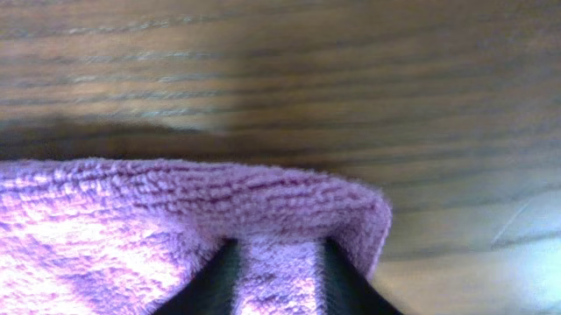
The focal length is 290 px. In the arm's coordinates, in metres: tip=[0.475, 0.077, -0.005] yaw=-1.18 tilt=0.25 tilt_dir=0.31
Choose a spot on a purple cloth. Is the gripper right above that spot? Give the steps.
Purple cloth: at (116, 226)
Spot straight below the gripper: (277, 260)
Offset right in the image ~ -0.050 m
Offset up in the image ~ 0.014 m
Image right, in the arm's axes = (cos(yaw), sin(yaw)) = (cos(-1.18), sin(-1.18)) = (0.381, -0.925)
Image up, in the arm's axes = (-sin(yaw), cos(yaw)) = (0.925, 0.381)
Move = offset right * image right + offset up * image up = -0.050 * (0.381, -0.925) + 0.014 * (0.925, 0.381) = (-0.006, 0.052) m
Goal = tip + move = (0.475, 0.077) + (-0.006, 0.052) = (0.469, 0.129) m
Length of the move = sqrt((-0.006)**2 + 0.052**2) = 0.052 m
Lined up (within 0.02 m)? 0.052 >= 0.02, so no
